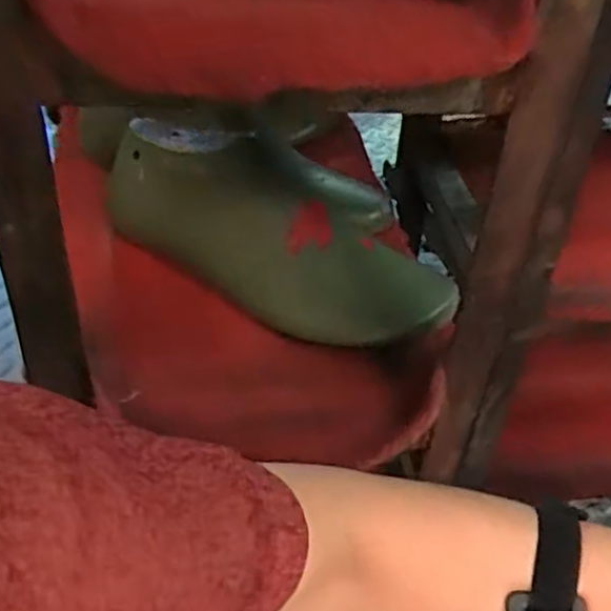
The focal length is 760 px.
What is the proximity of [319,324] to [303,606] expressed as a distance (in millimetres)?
180

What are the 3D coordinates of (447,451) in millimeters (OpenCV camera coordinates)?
(87, 90, 463)

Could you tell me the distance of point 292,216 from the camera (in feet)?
1.587

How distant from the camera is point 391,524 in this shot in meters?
0.347

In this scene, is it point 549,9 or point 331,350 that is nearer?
point 549,9

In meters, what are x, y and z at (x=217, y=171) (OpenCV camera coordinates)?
(-0.057, -0.086, 0.493)

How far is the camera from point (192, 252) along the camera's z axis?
0.517 m

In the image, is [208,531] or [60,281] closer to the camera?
[208,531]

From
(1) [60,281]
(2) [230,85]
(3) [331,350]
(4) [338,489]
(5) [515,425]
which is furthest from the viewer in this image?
(5) [515,425]

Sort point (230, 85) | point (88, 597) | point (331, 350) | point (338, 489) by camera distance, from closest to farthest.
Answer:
point (88, 597), point (230, 85), point (338, 489), point (331, 350)

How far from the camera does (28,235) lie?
12.26 inches

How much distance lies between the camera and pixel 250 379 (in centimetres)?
44.2

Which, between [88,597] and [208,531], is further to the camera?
[208,531]

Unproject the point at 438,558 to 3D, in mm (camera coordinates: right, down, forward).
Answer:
(59, 113, 337)

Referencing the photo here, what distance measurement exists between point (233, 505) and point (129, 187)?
293mm

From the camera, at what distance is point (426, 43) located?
29.2 centimetres

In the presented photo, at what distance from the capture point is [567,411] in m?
0.810

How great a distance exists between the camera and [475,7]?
12.57 inches

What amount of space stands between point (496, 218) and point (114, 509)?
20.7 cm

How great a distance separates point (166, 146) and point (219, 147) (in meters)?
0.041

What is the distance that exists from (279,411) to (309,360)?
4.2 cm

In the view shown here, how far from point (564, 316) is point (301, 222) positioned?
0.219m

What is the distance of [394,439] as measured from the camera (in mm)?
412
